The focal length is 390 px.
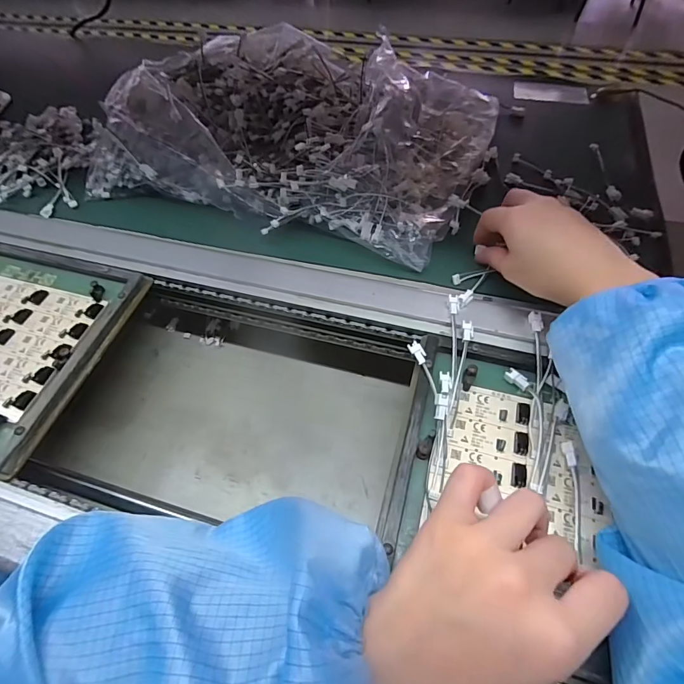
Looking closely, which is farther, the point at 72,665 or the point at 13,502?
the point at 13,502

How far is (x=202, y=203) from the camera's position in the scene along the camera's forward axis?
450 millimetres

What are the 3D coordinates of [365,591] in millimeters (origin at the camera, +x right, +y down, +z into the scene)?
(12, 125, 197)

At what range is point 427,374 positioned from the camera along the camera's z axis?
313mm

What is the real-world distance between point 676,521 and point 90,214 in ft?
1.92

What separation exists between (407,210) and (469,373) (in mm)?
185

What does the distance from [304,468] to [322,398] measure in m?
0.08

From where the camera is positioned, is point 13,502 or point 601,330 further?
point 13,502

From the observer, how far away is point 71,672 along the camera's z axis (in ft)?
0.61

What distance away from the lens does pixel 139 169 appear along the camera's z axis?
43.7cm

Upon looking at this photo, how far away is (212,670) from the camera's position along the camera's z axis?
17.7 cm

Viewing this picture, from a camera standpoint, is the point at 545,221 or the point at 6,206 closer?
the point at 545,221

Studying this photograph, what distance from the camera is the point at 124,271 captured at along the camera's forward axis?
394mm

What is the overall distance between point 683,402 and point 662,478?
1.52 inches

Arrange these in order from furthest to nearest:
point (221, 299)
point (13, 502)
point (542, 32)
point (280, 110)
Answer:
point (542, 32)
point (280, 110)
point (221, 299)
point (13, 502)

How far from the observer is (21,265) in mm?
423

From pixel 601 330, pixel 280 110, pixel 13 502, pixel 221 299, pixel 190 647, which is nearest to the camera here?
pixel 190 647

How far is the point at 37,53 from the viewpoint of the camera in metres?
0.63

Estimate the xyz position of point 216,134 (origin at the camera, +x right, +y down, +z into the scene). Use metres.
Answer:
(-0.151, -0.250, 0.475)

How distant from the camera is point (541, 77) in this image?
58.0cm

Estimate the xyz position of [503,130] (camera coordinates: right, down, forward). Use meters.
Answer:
(0.209, -0.273, 0.508)

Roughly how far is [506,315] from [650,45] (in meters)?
2.68

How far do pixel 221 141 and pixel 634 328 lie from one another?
465 millimetres
